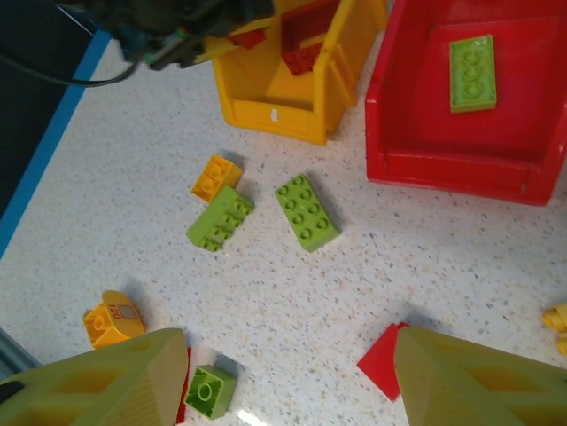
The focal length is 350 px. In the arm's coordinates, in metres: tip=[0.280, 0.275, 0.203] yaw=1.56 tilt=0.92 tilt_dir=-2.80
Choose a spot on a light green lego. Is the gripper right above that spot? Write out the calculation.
Light green lego: pixel (473, 77)
Going straight down, the gripper lands at: (390, 350)
Offset right in the picture ≈ 0.088 m
Offset up in the picture ≈ 0.203 m
Picture right, in the arm's axes = (cos(yaw), sin(yaw)) = (cos(1.56), sin(1.56)) = (0.011, 1.000)
Picture up, in the arm's axes = (-sin(yaw), cos(yaw)) = (-1.000, 0.011)
Move = offset right × picture right + offset up × picture up = 0.088 × (0.011, 1.000) + 0.203 × (-1.000, 0.011) = (-0.202, 0.090) m
Target = tip + move = (0.280, 0.275) + (-0.202, 0.090) = (0.078, 0.365) m
Distance to move = √((-0.202)² + 0.090²) = 0.221 m
Lined up (within 0.02 m)? 0.221 ≥ 0.02, so no
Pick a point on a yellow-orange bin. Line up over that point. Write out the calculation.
Yellow-orange bin: pixel (249, 104)
Going straight down, the gripper lands at: (390, 350)
Offset right in the picture ≈ -0.103 m
Offset up in the picture ≈ 0.221 m
Picture right, in the arm's axes = (cos(yaw), sin(yaw)) = (cos(1.56), sin(1.56)) = (0.011, 1.000)
Picture up, in the arm's axes = (-sin(yaw), cos(yaw)) = (-1.000, 0.011)
Move = offset right × picture right + offset up × picture up = -0.103 × (0.011, 1.000) + 0.221 × (-1.000, 0.011) = (-0.222, -0.101) m
Target = tip + move = (0.280, 0.275) + (-0.222, -0.101) = (0.058, 0.174) m
Distance to move = √((-0.222)² + (-0.101)²) = 0.244 m
Lined up to begin with (within 0.02 m)? 0.244 ≥ 0.02, so no
